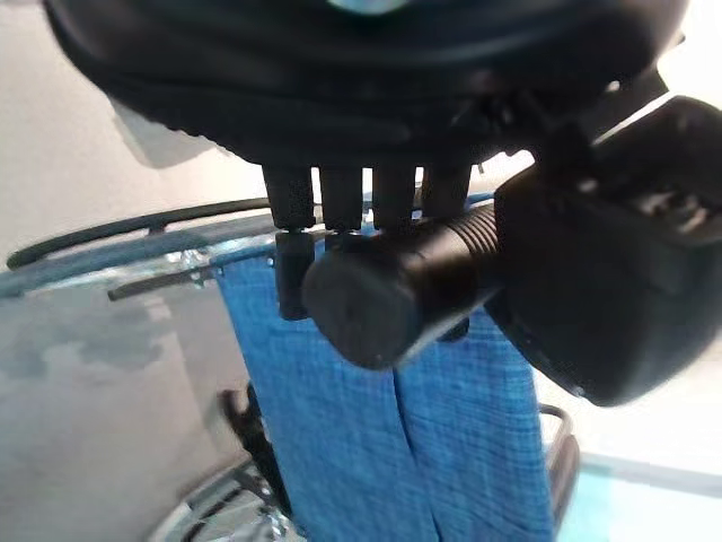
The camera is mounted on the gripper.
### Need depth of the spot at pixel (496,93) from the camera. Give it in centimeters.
5.4

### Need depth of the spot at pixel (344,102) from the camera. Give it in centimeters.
5.6

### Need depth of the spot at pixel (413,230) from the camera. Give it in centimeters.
8.1

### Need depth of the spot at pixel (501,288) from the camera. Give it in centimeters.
8.0

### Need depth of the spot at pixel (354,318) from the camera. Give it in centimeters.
8.2

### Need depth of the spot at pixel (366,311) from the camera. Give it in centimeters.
7.9

